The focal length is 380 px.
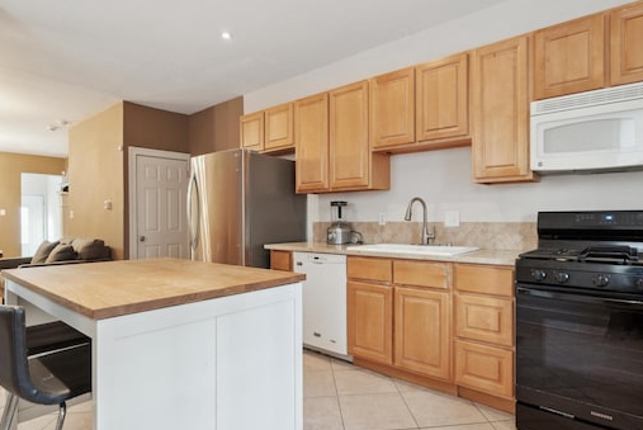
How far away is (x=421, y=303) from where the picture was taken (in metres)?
2.41

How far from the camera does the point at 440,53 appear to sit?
9.61ft

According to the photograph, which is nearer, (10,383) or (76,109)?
(10,383)

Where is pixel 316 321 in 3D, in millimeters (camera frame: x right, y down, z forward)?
(-34, 865, 3047)

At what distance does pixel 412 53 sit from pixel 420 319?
7.03 ft

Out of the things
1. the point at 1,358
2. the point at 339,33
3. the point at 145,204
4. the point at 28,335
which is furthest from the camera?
the point at 145,204

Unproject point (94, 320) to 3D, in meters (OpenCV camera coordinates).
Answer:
(-0.62, 0.29, 1.08)

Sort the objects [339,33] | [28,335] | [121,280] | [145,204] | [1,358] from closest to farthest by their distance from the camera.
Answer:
1. [1,358]
2. [121,280]
3. [28,335]
4. [339,33]
5. [145,204]

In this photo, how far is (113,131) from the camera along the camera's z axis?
5.17 metres

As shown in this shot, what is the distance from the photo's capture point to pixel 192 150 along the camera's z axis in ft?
18.2

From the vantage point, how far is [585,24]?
2.01 m

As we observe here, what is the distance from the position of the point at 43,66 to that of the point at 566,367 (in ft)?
16.3

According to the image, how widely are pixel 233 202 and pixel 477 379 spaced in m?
2.44

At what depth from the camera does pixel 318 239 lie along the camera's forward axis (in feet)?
12.6

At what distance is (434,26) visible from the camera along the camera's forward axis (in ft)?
9.66

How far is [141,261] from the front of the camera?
226 centimetres

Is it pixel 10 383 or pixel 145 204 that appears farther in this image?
pixel 145 204

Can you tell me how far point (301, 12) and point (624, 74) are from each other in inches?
82.4

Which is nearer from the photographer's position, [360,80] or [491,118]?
[491,118]

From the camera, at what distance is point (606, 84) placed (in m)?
1.95

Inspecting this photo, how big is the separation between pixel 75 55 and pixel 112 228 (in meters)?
2.31

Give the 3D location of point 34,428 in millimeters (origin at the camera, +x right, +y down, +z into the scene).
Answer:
(-1526, 1142, 2112)

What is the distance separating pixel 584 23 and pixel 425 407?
2.39 m
